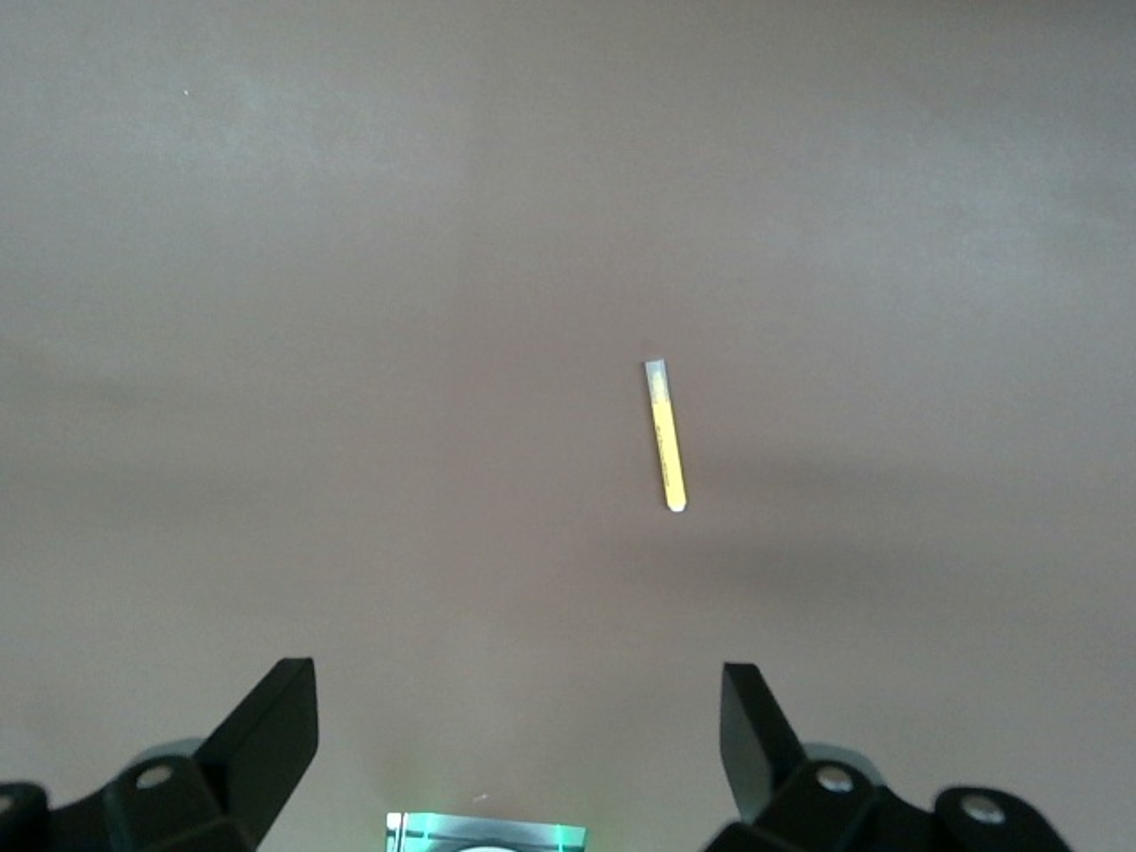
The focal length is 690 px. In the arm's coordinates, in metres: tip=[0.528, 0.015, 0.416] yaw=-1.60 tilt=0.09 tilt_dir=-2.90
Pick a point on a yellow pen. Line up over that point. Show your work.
Yellow pen: pixel (668, 433)
Where the gripper would land: (541, 397)
Offset right in the image ~ 0.106 m
Offset up in the image ~ -0.033 m
Image right, in the arm's axes = (cos(yaw), sin(yaw)) = (cos(-1.60), sin(-1.60)) = (-0.029, -1.000)
Image up, in the arm's axes = (-sin(yaw), cos(yaw)) = (1.000, -0.029)
Move = offset right * image right + offset up * image up = 0.106 * (-0.029, -1.000) + (-0.033) * (1.000, -0.029) = (-0.036, -0.105) m
Target = tip + move = (0.528, 0.015) + (-0.036, -0.105) = (0.492, -0.090) m
Length of the move = sqrt((-0.036)**2 + (-0.105)**2) = 0.111 m
Lined up before the move (within 0.02 m)? 0.111 >= 0.02, so no
